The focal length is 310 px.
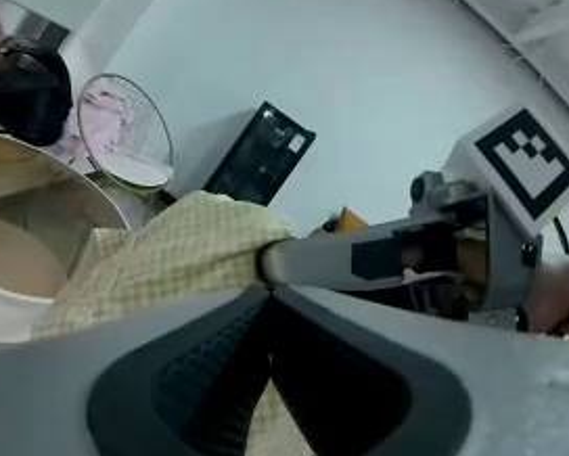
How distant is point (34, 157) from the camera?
858 millimetres

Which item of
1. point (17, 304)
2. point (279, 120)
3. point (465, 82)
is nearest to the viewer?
point (17, 304)

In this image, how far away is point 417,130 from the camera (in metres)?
2.33

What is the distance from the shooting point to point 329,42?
2057 mm

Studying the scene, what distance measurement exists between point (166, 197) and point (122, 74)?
1.18m

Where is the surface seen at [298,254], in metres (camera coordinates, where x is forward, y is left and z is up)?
(0.183, -0.008, -0.015)

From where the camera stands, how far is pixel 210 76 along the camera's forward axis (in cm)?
205.4

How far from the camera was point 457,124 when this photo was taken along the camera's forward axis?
2.35 metres

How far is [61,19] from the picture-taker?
86.7 cm

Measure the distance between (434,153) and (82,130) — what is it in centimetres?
242.4

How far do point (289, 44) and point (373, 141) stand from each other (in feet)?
3.19

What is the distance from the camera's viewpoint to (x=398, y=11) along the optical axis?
2.02 meters

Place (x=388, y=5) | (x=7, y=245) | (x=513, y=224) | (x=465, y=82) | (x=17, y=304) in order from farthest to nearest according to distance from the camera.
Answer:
(x=465, y=82) → (x=388, y=5) → (x=7, y=245) → (x=17, y=304) → (x=513, y=224)

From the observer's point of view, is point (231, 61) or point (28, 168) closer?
point (28, 168)

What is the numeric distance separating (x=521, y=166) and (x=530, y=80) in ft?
10.71

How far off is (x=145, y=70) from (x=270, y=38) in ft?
3.42

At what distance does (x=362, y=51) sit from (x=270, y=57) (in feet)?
2.35

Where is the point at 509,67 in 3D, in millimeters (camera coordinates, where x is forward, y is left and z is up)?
(2244, -2038, 1271)

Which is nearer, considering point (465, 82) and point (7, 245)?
point (7, 245)

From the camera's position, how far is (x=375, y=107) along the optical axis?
224.5cm

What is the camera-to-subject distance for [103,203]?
0.94 metres

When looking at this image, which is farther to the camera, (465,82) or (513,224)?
(465,82)

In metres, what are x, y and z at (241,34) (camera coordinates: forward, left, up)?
(1.975, 0.308, 1.378)
